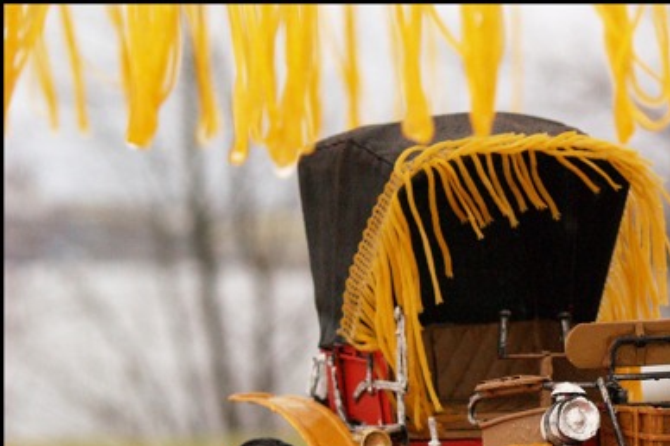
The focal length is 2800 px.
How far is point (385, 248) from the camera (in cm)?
89.8
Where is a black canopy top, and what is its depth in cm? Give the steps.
Position in the image: (479, 261)
Edge pixels: (303, 206), (613, 248)
Size in pixels = √((613 - 303)² + (248 - 206)²) = 313 px
Actual size ≈ 10.3 cm
Distance from the camera = focal length · actual size / size in pixels = 2800 · 10.3 / 313 = 92.1 cm
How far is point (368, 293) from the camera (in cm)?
91.0
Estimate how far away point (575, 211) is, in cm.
92.0
